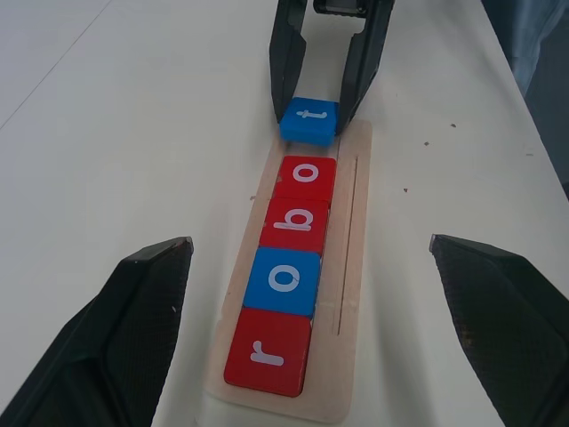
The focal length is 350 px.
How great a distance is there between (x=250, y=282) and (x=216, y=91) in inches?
6.40

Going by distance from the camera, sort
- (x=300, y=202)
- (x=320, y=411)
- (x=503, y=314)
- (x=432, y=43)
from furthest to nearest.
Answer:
1. (x=432, y=43)
2. (x=300, y=202)
3. (x=320, y=411)
4. (x=503, y=314)

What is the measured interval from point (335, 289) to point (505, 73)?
8.35 inches

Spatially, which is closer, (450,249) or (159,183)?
(450,249)

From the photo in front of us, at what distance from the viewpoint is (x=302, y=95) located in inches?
9.48

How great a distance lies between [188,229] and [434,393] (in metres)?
0.137

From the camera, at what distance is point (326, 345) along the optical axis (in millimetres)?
138

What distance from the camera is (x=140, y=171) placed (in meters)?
0.214

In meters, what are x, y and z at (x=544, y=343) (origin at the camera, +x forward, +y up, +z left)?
(0.062, -0.023, -0.046)

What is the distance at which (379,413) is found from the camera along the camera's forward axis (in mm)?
134

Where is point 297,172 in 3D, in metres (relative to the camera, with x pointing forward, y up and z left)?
(0.183, 0.022, -0.007)

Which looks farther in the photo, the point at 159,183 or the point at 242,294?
the point at 159,183

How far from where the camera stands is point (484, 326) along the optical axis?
7.8 cm

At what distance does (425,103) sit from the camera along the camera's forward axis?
23.2 cm

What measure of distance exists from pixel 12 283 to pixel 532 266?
0.221 meters

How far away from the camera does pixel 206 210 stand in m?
0.192

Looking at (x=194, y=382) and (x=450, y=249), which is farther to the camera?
(x=194, y=382)

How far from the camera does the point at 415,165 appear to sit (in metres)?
0.202

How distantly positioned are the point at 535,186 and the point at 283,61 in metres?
0.155

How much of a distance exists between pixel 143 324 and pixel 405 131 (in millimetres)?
196

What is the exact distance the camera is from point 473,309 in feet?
0.272

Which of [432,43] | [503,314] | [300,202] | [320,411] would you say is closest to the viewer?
[503,314]

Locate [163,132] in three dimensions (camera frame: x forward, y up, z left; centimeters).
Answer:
(23.2, 5.5, 8.1)
